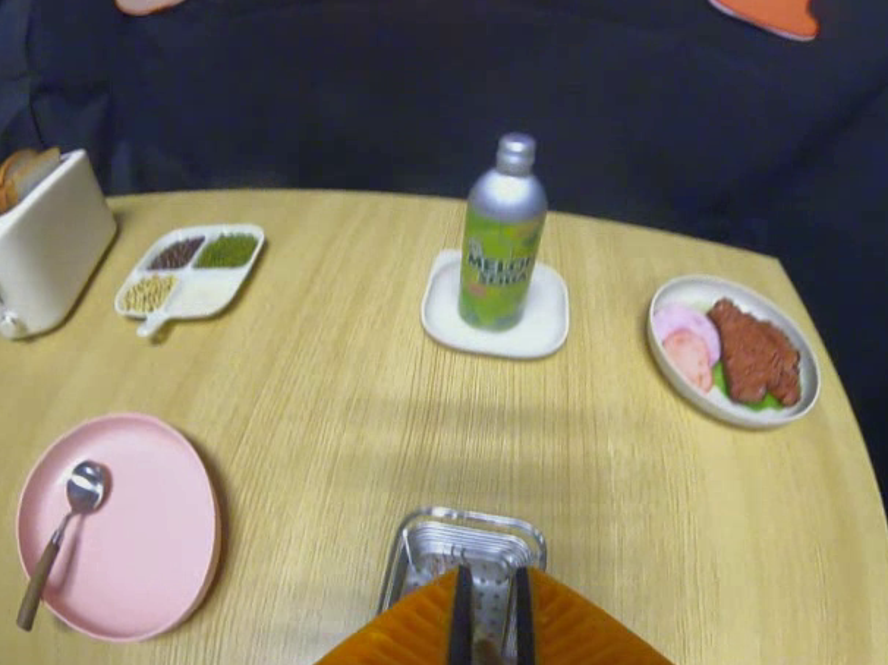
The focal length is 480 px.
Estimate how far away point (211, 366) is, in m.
0.39
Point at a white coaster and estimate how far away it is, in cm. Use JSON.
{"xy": [497, 340], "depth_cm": 42.9}
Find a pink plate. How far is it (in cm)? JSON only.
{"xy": [150, 555], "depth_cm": 26.4}
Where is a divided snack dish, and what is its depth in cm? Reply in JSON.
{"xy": [195, 270], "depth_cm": 43.8}
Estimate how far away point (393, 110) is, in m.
0.54
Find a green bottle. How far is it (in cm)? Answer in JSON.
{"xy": [504, 239], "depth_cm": 34.2}
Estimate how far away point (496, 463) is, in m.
0.36
